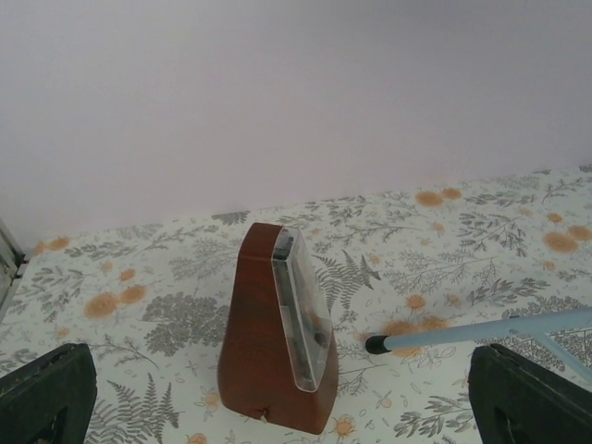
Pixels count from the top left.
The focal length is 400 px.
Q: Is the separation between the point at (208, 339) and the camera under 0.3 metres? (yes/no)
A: No
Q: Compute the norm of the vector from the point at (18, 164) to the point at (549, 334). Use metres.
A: Roughly 0.677 metres
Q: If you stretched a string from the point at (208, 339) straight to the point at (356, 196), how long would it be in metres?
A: Roughly 0.327 metres
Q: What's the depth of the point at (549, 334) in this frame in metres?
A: Roughly 0.445 metres
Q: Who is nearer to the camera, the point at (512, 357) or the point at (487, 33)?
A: The point at (512, 357)
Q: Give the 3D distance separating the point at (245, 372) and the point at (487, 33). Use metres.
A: Roughly 0.497 metres
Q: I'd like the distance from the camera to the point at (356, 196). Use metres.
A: Roughly 0.647 metres
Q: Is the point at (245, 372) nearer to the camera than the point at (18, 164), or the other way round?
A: The point at (245, 372)
